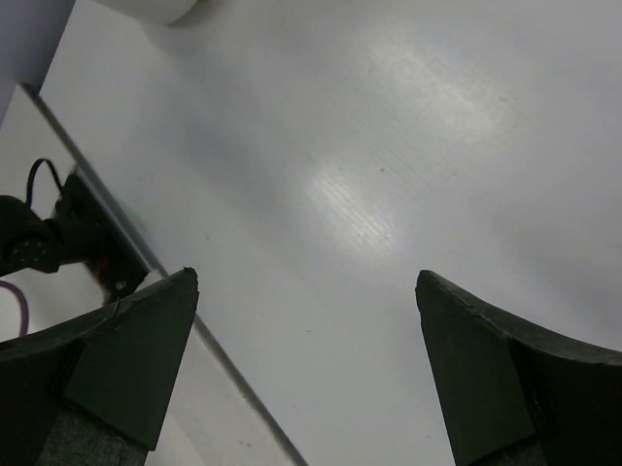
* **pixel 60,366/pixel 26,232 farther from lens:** Pixel 26,232
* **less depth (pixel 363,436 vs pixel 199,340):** Pixel 363,436
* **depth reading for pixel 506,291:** 30 cm
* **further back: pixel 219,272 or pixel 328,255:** Pixel 219,272
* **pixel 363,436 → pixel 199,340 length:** 22 cm
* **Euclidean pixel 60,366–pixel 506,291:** 31 cm
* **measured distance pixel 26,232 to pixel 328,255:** 34 cm
